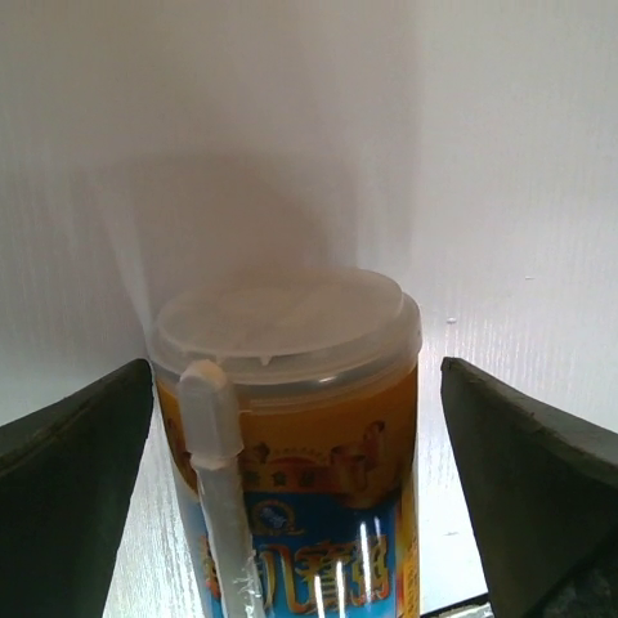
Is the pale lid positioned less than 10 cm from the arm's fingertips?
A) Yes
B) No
A) Yes
